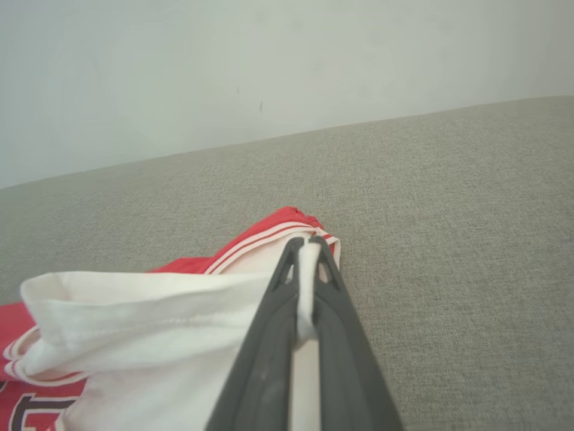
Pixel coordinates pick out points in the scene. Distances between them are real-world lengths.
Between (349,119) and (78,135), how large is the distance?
21.65 inches

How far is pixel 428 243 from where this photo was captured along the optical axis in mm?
186

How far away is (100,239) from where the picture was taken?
0.923 feet

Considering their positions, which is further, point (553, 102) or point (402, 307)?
point (553, 102)

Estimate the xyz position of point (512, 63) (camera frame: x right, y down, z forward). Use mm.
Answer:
(362, -245, 449)

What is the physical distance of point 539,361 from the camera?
0.391ft

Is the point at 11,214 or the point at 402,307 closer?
the point at 402,307

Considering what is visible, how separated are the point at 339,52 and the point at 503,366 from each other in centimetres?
49.8

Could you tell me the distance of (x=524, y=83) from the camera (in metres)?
0.459

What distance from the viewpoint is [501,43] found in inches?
17.27

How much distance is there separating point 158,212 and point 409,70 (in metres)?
0.444

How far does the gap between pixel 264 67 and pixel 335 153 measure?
292 millimetres

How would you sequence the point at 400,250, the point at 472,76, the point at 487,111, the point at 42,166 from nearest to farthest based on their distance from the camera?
1. the point at 400,250
2. the point at 487,111
3. the point at 472,76
4. the point at 42,166

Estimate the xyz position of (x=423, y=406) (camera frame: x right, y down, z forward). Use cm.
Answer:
(6.1, 8.6, 12.0)

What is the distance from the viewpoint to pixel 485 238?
17.8 cm

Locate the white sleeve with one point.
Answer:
(161,312)

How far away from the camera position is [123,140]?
2.113ft

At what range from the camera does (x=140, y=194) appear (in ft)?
1.108
